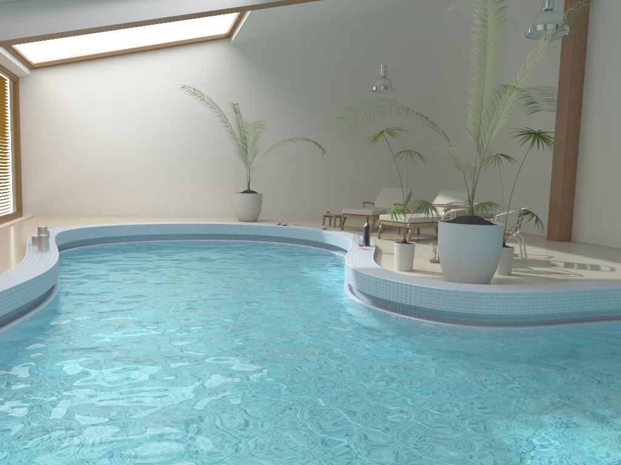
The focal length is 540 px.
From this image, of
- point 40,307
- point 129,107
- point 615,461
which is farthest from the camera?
point 129,107

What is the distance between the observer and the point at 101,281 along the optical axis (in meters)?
6.46

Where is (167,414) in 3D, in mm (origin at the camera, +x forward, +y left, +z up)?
(2965, 791, -1005)

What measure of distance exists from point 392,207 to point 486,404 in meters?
3.46

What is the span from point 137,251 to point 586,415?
737cm

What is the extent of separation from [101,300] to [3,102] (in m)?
7.94

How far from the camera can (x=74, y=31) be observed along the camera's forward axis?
7.33 meters

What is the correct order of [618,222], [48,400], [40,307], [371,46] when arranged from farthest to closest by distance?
[371,46] → [618,222] → [40,307] → [48,400]

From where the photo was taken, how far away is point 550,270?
664 cm

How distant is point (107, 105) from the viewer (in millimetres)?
12103

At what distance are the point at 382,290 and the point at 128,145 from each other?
888 cm

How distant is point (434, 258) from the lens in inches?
277

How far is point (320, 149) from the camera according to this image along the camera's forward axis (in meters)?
13.6

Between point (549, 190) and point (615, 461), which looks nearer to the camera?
point (615, 461)

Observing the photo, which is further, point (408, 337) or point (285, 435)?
point (408, 337)

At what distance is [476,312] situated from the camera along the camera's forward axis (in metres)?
4.87

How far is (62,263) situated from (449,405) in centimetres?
618

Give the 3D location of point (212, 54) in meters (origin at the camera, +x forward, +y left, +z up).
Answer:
(12.62, 2.30, 4.19)

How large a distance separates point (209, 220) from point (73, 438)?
9.68m

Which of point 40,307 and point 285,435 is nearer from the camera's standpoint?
point 285,435

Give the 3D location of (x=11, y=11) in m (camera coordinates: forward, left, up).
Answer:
(7.07, 3.94, 2.91)

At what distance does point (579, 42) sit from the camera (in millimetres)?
9605

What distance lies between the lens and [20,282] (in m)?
4.67
